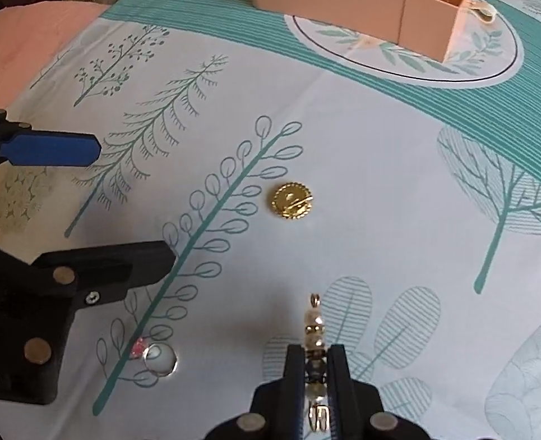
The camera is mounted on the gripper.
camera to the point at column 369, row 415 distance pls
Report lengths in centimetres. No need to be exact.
8 cm
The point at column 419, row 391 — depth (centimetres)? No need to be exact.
12 cm
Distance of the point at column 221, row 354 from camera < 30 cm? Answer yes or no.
yes
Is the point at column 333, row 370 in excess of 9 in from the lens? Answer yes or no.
no
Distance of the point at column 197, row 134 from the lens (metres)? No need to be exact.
0.20 m
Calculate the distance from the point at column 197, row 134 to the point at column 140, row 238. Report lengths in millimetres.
71 mm
